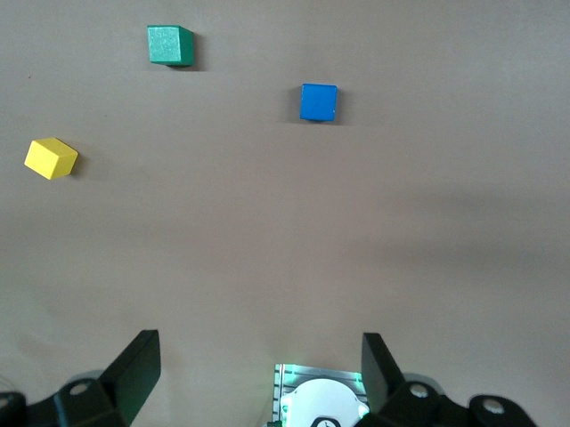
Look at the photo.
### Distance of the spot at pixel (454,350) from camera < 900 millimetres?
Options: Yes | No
Yes

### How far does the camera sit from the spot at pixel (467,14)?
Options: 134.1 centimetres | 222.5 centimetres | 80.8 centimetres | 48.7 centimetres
48.7 centimetres

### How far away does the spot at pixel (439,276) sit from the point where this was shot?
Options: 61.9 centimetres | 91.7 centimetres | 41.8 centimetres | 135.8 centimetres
61.9 centimetres

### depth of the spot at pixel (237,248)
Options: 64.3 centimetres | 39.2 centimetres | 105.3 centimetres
64.3 centimetres

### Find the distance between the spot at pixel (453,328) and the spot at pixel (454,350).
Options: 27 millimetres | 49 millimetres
49 millimetres

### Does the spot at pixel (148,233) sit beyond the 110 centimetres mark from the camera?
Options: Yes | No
No

